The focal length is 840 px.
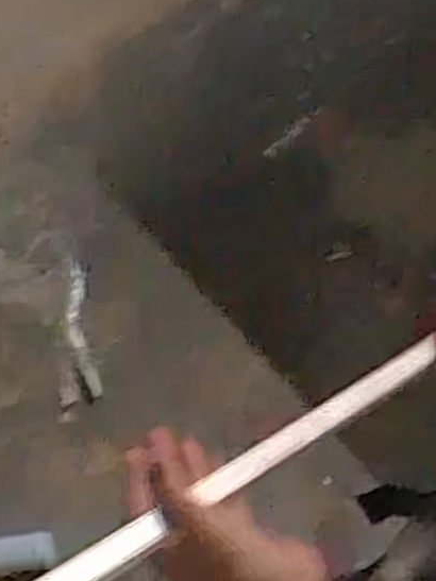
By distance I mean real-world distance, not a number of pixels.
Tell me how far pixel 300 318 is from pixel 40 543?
0.751 meters

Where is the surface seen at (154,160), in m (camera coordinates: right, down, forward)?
(-0.139, -0.281, 1.848)

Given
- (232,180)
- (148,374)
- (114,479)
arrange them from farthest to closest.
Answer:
(232,180), (148,374), (114,479)

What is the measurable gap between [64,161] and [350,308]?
0.702m

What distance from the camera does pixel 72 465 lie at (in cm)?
155.1

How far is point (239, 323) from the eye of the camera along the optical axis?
6.012 ft

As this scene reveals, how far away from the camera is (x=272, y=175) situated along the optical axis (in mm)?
1915

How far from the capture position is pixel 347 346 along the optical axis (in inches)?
73.61

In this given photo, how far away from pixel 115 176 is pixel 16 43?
1.757 feet

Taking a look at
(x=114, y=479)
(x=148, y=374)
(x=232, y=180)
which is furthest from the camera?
(x=232, y=180)

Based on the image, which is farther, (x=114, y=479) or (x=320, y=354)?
(x=320, y=354)

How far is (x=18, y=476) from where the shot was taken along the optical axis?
150.3cm

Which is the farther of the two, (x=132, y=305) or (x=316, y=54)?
(x=316, y=54)

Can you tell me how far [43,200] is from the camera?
1.786m

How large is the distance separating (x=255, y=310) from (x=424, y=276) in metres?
0.391

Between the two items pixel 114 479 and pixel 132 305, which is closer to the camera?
pixel 114 479

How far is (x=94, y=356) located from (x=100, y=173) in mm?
402

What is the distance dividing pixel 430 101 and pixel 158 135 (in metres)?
0.611

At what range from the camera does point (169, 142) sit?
73.45 inches

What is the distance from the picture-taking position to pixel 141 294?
1.787m

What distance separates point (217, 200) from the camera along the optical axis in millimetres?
1871

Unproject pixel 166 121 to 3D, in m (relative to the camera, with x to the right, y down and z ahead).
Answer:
(-0.114, -0.369, 1.867)

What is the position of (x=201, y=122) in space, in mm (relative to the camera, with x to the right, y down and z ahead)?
(-38, -370, 1892)
